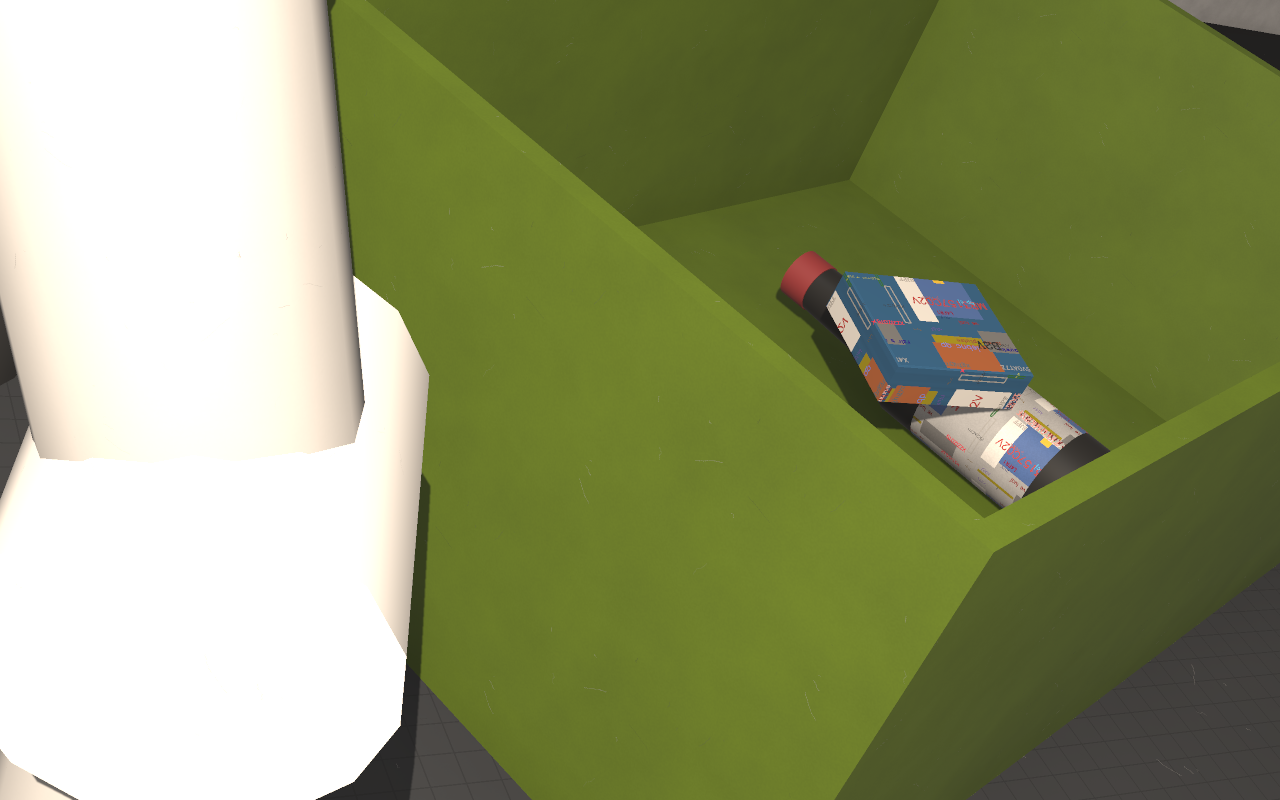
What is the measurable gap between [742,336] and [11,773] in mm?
247

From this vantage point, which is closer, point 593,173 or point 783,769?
point 783,769

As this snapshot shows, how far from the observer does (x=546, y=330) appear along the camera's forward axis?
23.40 inches

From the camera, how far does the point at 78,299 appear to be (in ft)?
1.151

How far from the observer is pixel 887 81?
1.150m

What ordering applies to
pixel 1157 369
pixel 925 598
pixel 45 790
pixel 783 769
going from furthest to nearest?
pixel 1157 369 > pixel 783 769 > pixel 925 598 > pixel 45 790

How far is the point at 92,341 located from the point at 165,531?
0.043 meters

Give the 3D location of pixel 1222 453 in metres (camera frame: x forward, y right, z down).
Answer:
(0.651, 0.221, 0.020)

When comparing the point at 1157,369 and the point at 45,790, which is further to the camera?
the point at 1157,369

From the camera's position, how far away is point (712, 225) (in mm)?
1075

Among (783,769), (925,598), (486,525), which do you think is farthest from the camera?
(486,525)

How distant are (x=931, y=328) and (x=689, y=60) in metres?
0.210

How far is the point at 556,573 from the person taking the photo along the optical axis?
618 mm

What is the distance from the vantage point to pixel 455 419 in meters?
0.636

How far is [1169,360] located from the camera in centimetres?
107.8

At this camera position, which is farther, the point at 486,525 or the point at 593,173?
the point at 593,173

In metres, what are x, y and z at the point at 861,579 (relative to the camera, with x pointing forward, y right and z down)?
(0.528, 0.068, 0.055)

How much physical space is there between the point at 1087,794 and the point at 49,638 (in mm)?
532

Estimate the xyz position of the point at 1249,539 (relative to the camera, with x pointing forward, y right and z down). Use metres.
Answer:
(0.852, 0.303, 0.069)

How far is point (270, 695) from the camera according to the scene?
395mm

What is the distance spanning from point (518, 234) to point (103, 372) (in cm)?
24.8

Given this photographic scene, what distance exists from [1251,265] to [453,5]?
20.53 inches

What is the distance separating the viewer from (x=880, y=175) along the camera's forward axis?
1.187 metres
